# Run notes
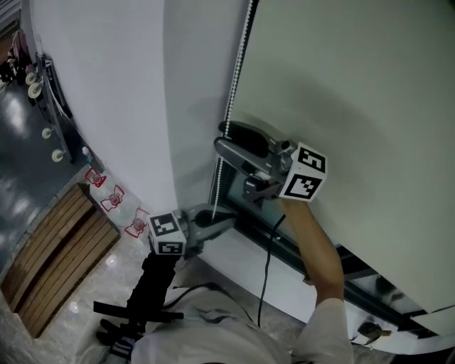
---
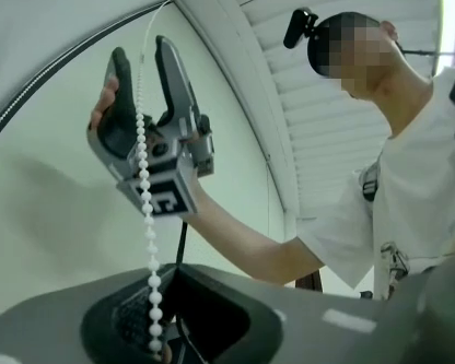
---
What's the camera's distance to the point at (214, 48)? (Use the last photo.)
36.5 inches.
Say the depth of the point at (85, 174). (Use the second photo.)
8.3 inches.
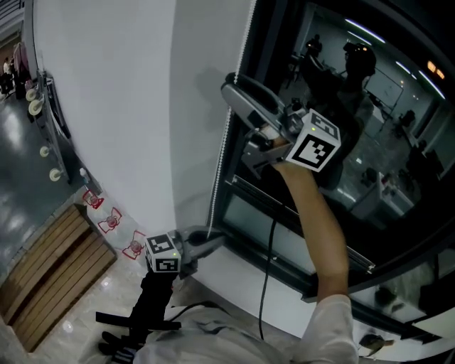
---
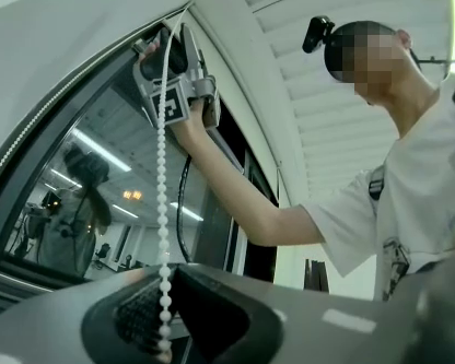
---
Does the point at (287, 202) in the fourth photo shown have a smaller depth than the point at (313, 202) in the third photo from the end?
Yes.
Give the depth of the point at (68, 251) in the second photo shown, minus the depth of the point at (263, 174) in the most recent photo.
-44.6 inches.
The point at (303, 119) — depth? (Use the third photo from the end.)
70.1 inches.
